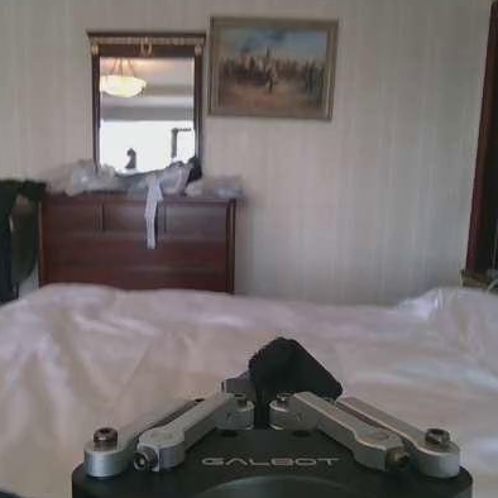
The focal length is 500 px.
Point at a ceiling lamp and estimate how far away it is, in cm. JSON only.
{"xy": [121, 82], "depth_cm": 314.3}
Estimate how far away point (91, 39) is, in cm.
310.1
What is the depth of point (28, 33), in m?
3.158
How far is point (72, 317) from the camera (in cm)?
116.7
